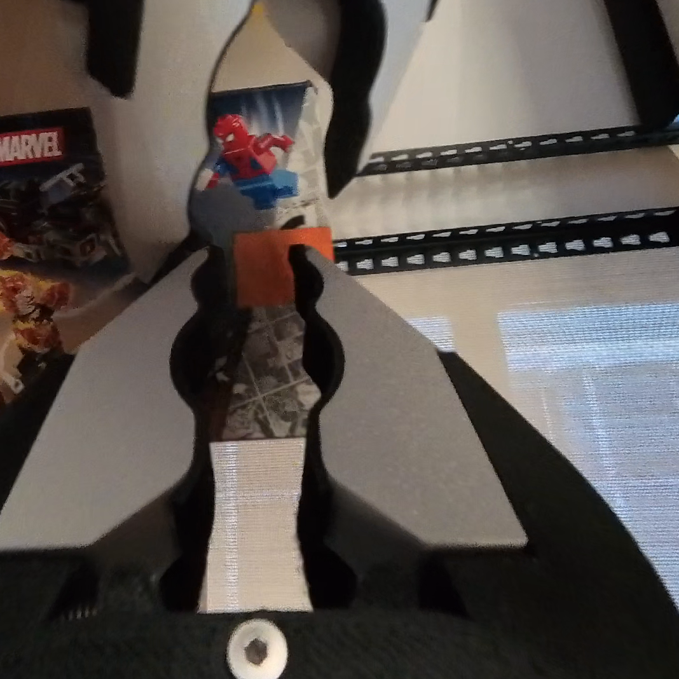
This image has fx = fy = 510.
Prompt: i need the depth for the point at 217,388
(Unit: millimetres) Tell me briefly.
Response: Roughly 173 millimeters.

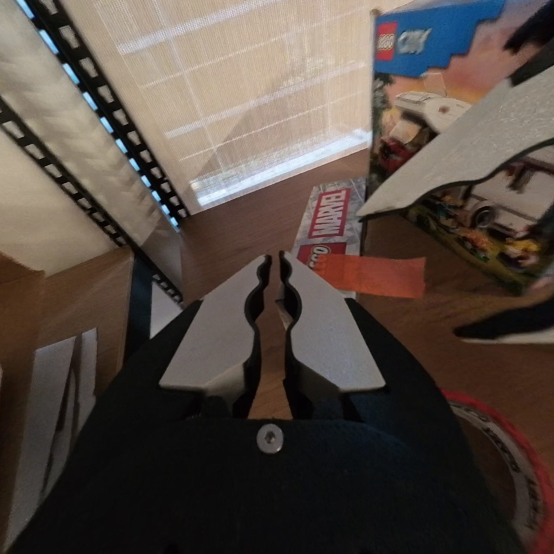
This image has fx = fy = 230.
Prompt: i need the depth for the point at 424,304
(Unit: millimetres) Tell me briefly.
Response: Roughly 262 millimeters.

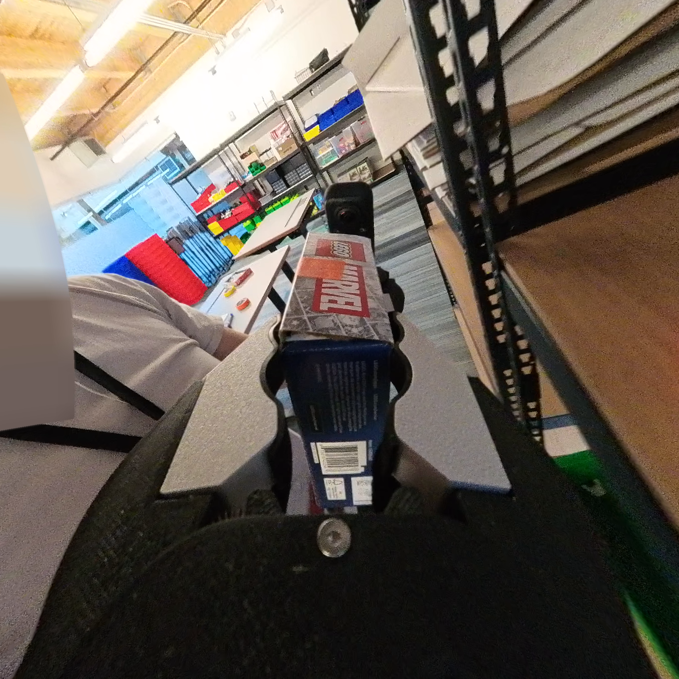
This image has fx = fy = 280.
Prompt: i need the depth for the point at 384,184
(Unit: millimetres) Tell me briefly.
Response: Roughly 4864 millimeters.

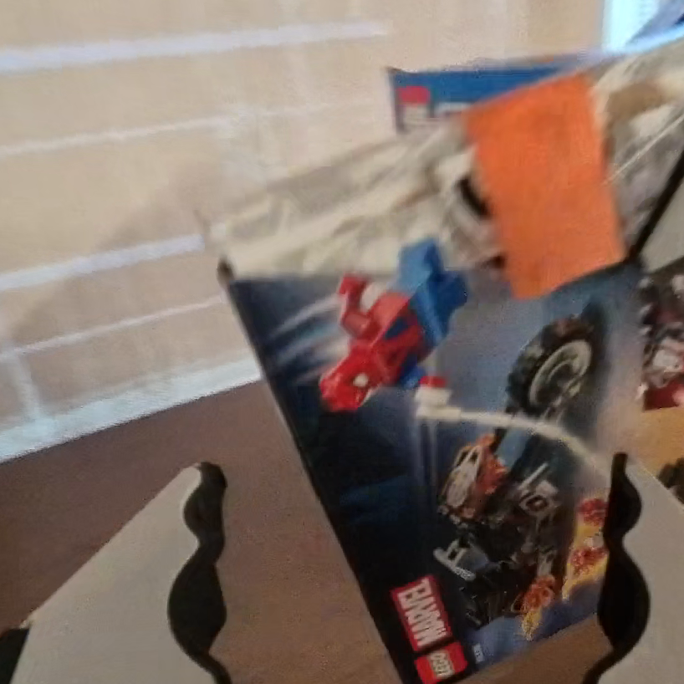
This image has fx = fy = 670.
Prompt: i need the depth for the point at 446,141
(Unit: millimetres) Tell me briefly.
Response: Roughly 134 millimeters.

